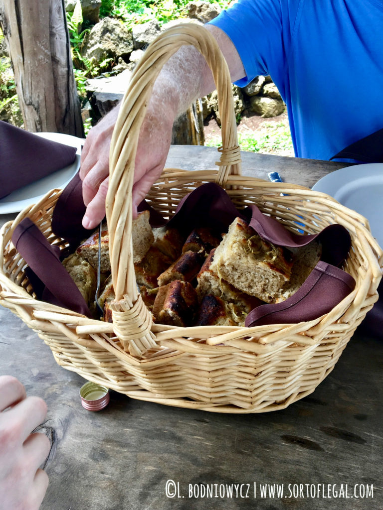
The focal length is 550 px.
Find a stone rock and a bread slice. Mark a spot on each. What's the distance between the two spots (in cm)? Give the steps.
Stone rock: at (108, 41), depth ≈ 219.2 cm
Bread slice: at (251, 262), depth ≈ 53.7 cm
Difference in the image plane ≈ 94.8 cm
Depth difference = 219.2 − 53.7 = 165.5 cm
Straight-line distance = √(difference in the image plane² + depth difference²) = √(94.8² + 165.5²) = 190.7 cm
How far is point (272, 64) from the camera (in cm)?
82.1
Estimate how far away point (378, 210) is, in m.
0.668
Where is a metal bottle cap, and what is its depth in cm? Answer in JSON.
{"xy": [94, 396], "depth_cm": 50.2}
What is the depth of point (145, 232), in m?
0.606
